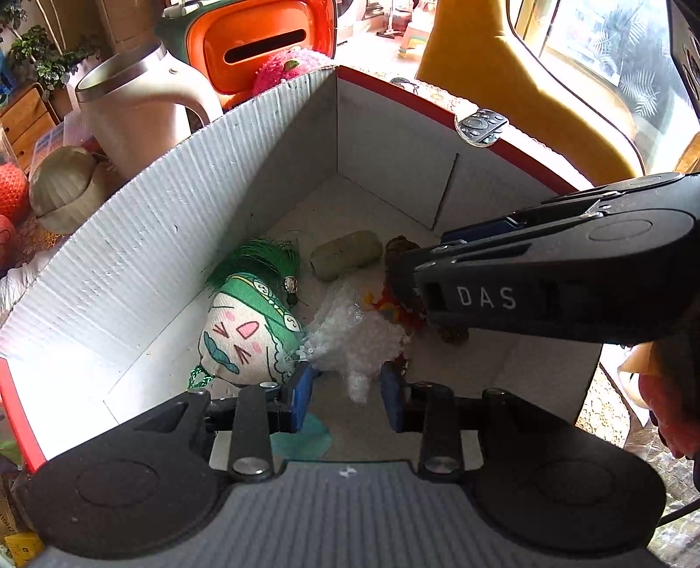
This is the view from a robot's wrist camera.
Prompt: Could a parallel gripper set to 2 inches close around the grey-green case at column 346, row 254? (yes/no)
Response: Yes

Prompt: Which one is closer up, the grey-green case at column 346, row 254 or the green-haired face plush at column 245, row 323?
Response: green-haired face plush

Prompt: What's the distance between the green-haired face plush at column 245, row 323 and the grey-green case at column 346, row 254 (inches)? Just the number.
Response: 3.4

